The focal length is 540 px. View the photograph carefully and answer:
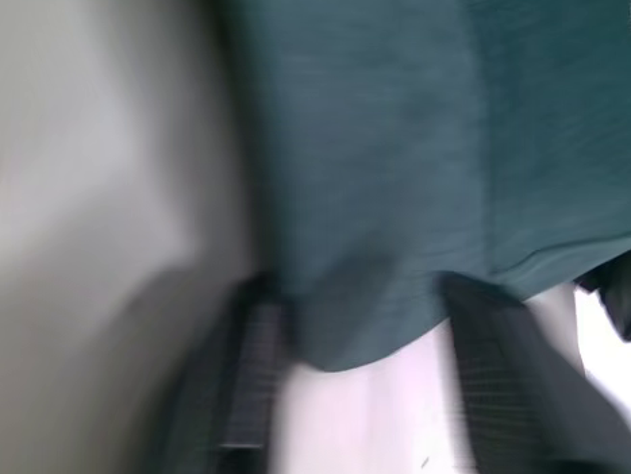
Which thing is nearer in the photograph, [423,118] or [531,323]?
[531,323]

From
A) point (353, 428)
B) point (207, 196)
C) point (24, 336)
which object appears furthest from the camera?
point (353, 428)

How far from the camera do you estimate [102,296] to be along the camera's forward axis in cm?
6.9

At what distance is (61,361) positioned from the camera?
0.063 m

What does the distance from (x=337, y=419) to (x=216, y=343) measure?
0.197ft

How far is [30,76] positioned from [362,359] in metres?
0.079

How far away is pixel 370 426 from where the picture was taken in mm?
134

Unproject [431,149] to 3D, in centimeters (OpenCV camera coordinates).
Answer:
(2.4, -1.8, 11.4)

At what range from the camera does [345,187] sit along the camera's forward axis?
93 mm

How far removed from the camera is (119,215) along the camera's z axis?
7.3cm

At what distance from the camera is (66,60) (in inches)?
2.70

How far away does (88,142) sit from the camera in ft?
0.230

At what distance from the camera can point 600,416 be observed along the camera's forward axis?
0.211ft

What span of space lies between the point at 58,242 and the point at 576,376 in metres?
0.068

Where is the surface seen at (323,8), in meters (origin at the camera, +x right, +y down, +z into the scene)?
(0.001, -0.036, 0.084)

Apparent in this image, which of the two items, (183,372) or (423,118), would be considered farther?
(423,118)
